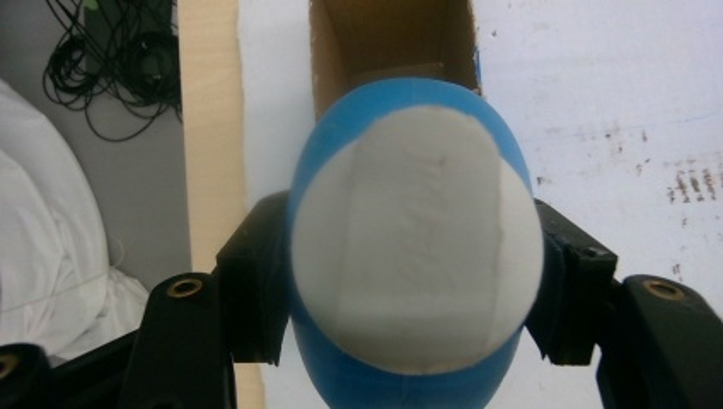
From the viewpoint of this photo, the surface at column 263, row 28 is 16.5 inches away.
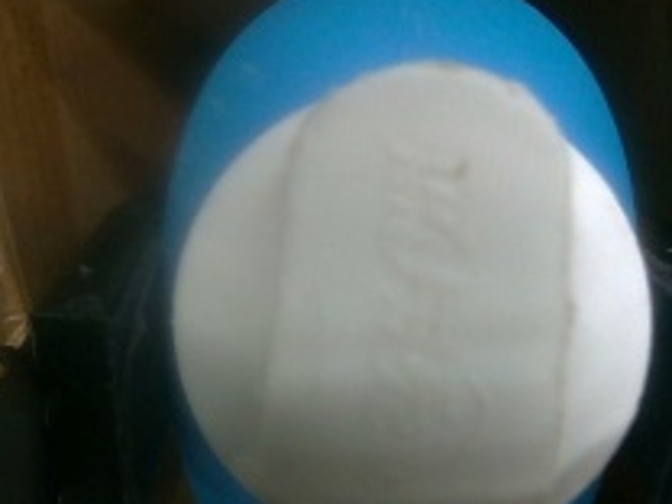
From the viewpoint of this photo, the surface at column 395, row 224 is 2.6 inches away.
